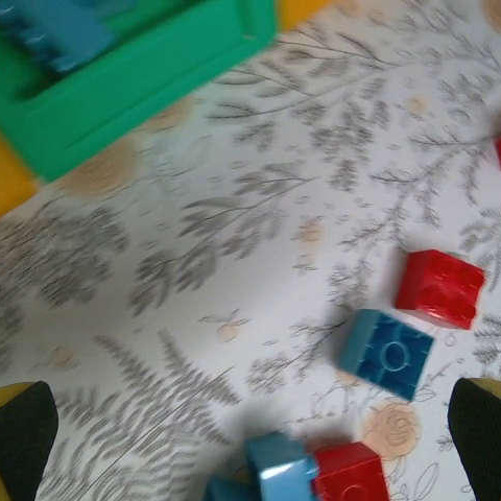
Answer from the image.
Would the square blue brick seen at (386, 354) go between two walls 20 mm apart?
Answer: No.
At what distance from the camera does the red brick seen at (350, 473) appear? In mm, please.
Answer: 174 mm.
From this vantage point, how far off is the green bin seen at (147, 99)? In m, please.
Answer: 0.160 m.
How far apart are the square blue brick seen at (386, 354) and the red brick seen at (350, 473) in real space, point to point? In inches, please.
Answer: 2.1 in.
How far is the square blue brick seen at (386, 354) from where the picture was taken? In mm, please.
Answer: 185 mm.
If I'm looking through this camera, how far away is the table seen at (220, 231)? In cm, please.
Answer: 19.6 cm.
